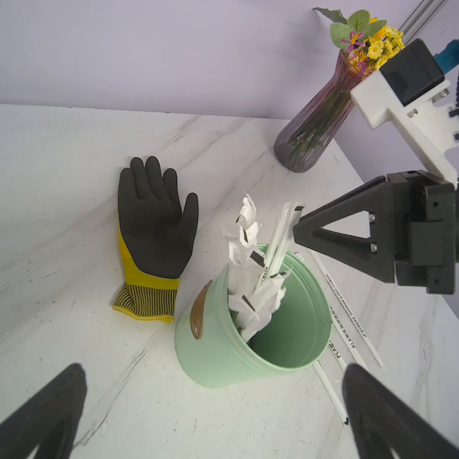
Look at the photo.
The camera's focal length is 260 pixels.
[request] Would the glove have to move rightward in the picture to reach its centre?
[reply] Yes
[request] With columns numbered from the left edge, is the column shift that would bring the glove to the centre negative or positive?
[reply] Positive
